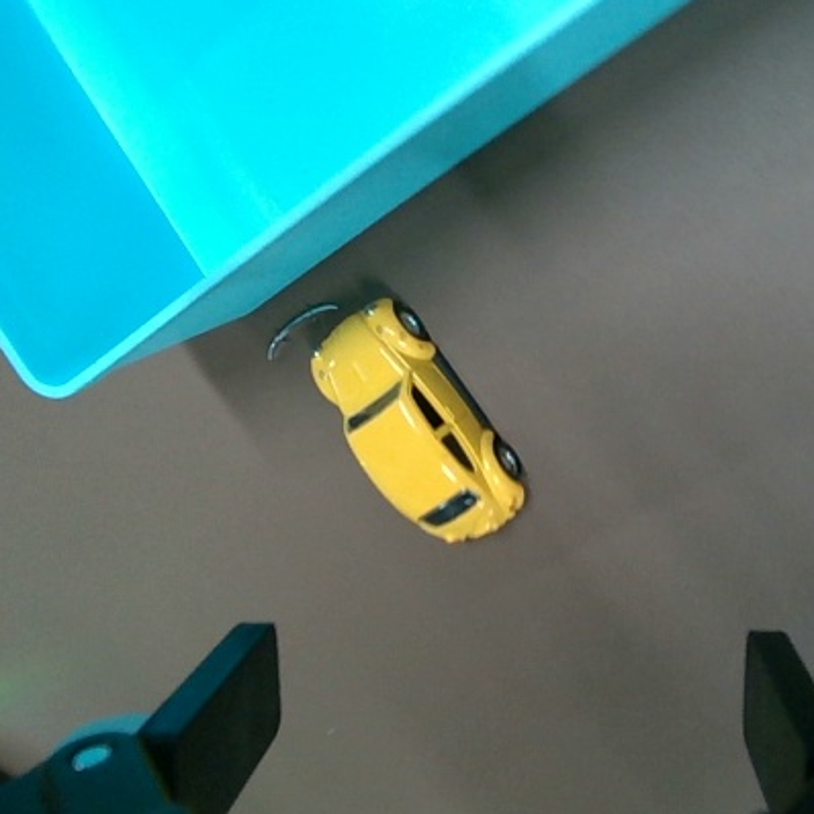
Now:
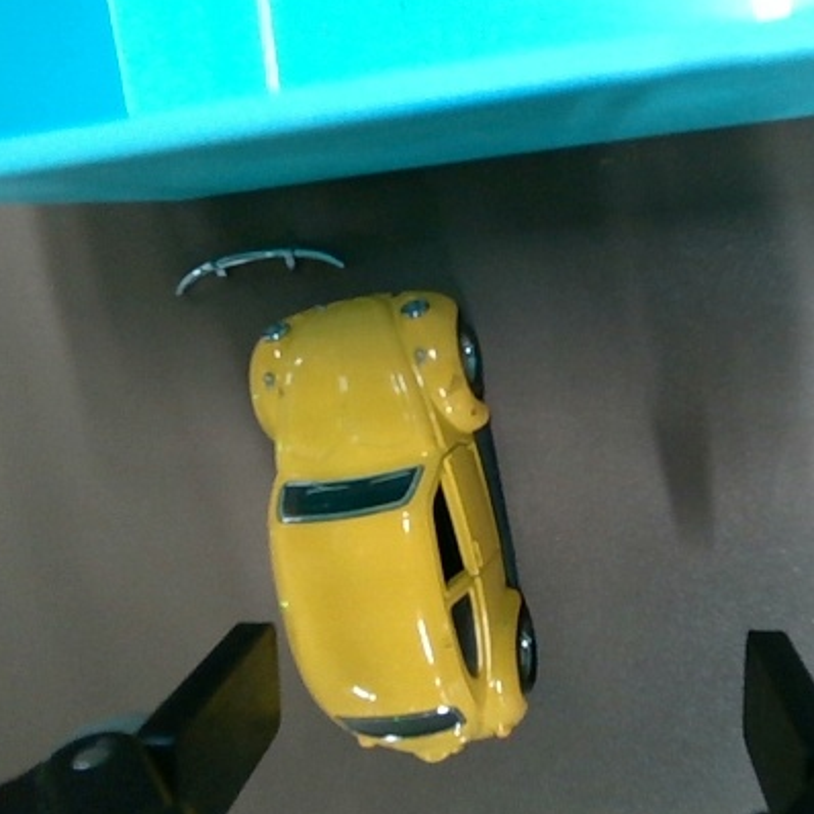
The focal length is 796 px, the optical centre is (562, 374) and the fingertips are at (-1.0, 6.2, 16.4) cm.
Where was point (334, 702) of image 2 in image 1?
[412, 511]
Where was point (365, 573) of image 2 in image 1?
[393, 438]
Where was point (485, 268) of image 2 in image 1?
[401, 275]
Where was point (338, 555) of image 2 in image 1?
[378, 435]
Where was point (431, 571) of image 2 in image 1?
[423, 425]
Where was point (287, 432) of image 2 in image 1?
[339, 394]
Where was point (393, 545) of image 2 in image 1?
[400, 419]
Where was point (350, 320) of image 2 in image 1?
[346, 329]
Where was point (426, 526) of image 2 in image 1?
[412, 405]
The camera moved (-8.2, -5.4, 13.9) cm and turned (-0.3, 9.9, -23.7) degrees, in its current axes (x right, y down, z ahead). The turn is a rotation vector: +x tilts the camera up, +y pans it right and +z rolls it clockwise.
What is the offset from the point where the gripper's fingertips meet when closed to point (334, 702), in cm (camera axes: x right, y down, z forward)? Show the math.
Same point in image 1: (412, 511)
Lens distortion: small
Corrected for the turn = (412, 511) rotated by (0.3, -9.9, 23.7) degrees = (222, 409)
Shift in y = 409 - 702 = -293 px
Pixels from centre = 409 - 374 = 35 px
Depth = (focal length * move down - pixels from centre * move ahead) / shift = (796 * (-5.4) - 35 * 13.9) / (-293) = (-4298.4 - 486.5) / (-293) = -4784.9 / (-293) = 16.3 cm
Right of the camera = (x - centre x) * depth / focal length = (334 - 562) * 16.3 / 796 = -4.7 cm
Down from the camera = (y - centre y) * depth / focal length = (702 - 374) * 16.3 / 796 = 6.7 cm
From the fingertips = (right, down, depth) - fingertips = (-4.7, 6.7, 16.3) - (-1.0, 6.2, 16.4) = (-3.7, 0.5, -0.1) cm
Would the fingertips close on that exact spot? maybe
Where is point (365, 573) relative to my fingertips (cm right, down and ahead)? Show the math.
Same point in image 1: (393, 438)
Lens distortion: small
Corrected for the turn = (393, 438) rotated by (0.3, -9.9, 23.7) degrees = (235, 331)
Shift in y = 331 - 573 = -242 px
Pixels from centre = 331 - 374 = -43 px
Depth = (focal length * move down - pixels from centre * move ahead) / shift = (796 * (-5.4) - (-43) * 13.9) / (-242) = (-4298.4 - (-597.7)) / (-242) = -3700.7 / (-242) = 15.3 cm
Right of the camera = (x - centre x) * depth / focal length = (365 - 562) * 15.3 / 796 = -3.8 cm
Down from the camera = (y - centre y) * depth / focal length = (573 - 374) * 15.3 / 796 = 3.8 cm
From the fingertips = (right, down, depth) - fingertips = (-3.8, 3.8, 15.3) - (-1.0, 6.2, 16.4) = (-2.8, -2.4, -1.1) cm
Would the fingertips close on that exact spot? no
